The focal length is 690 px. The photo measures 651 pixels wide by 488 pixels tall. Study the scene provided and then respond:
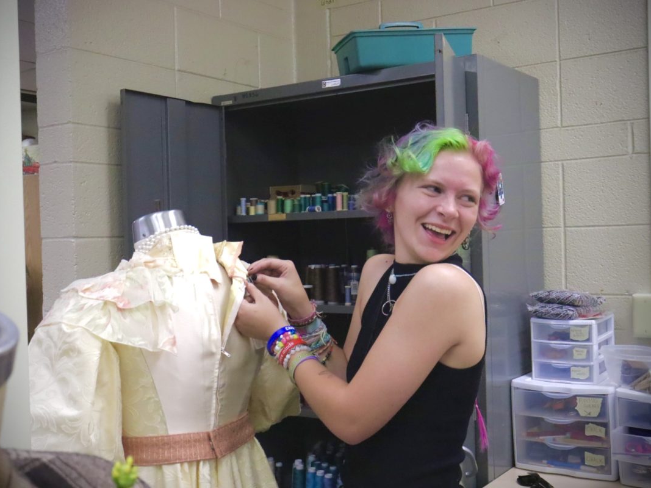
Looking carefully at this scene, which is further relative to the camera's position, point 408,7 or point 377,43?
point 408,7

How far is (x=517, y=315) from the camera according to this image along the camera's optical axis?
7.85 ft

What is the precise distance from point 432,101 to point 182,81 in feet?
3.19

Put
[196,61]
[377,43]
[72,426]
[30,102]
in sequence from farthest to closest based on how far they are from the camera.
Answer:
[30,102]
[196,61]
[377,43]
[72,426]

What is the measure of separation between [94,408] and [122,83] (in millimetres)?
1464

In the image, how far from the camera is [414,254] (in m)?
1.37

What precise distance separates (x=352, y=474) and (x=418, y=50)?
142cm

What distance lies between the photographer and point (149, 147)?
2361mm

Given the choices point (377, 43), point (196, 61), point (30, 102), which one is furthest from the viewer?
point (30, 102)

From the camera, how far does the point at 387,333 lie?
4.03 ft

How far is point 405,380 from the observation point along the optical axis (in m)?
1.20

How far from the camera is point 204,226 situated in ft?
8.34

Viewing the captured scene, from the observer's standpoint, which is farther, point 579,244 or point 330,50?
point 330,50

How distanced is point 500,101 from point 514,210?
14.6 inches

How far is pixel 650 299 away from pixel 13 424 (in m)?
2.26

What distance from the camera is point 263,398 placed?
5.22 ft

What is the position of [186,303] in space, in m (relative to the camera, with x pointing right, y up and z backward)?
(-0.28, -0.12, -1.38)

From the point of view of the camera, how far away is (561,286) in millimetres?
2566

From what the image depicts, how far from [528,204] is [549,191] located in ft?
0.54

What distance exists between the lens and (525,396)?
2.32 metres

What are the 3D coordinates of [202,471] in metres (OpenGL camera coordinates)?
(-0.25, -0.46, -1.40)

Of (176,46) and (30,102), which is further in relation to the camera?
(30,102)

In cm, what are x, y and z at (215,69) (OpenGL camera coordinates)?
(-45, 71, -278)
